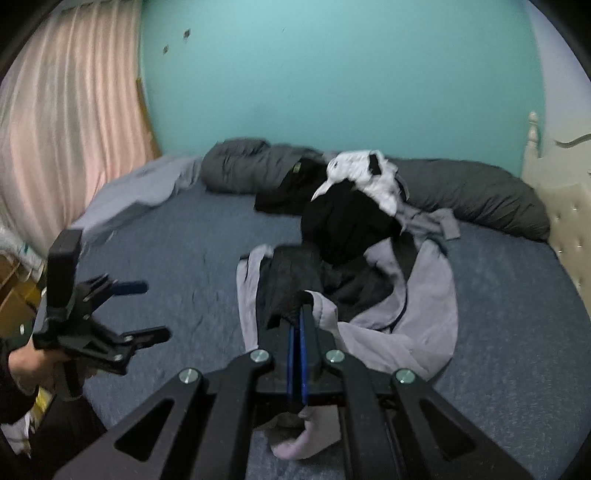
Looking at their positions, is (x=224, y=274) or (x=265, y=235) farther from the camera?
(x=265, y=235)

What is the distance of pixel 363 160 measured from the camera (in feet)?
2.584

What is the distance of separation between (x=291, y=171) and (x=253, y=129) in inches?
24.34

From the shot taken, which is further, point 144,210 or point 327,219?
point 144,210

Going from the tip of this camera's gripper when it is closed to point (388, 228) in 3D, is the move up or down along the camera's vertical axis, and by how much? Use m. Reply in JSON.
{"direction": "up", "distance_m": 0.094}

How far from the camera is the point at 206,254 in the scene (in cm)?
72.7

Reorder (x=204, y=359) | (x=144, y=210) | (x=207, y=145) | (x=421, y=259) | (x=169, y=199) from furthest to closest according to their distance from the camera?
(x=207, y=145)
(x=169, y=199)
(x=144, y=210)
(x=421, y=259)
(x=204, y=359)

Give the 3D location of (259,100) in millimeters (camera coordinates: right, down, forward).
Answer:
(-195, -905, 1137)

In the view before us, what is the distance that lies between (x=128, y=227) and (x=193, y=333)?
855 mm

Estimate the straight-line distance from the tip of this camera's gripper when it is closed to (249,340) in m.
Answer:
0.354

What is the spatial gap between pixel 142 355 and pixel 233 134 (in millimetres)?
1375

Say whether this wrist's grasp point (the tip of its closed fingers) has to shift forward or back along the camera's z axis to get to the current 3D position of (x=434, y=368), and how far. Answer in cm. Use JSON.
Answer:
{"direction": "forward", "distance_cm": 19.0}

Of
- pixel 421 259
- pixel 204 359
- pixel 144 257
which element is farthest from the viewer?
pixel 144 257

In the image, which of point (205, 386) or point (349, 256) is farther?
point (349, 256)

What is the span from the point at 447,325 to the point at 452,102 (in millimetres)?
1082

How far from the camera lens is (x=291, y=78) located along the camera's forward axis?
3.280ft

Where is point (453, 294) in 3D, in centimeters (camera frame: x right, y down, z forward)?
(39.6, 10.9, 44.5)

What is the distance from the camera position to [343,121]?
1.052 metres

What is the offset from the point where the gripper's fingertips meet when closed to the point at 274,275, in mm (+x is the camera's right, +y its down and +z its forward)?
(-42, 21, 394)

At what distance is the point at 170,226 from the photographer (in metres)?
0.925

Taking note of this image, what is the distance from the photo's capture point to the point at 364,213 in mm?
584

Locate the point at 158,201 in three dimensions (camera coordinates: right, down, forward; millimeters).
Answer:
(-746, -277, 1089)

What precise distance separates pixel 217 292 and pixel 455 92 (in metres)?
1.371

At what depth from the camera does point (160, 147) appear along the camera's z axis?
1642mm

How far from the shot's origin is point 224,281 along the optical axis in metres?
0.611

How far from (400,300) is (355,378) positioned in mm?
426

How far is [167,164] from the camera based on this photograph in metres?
1.364
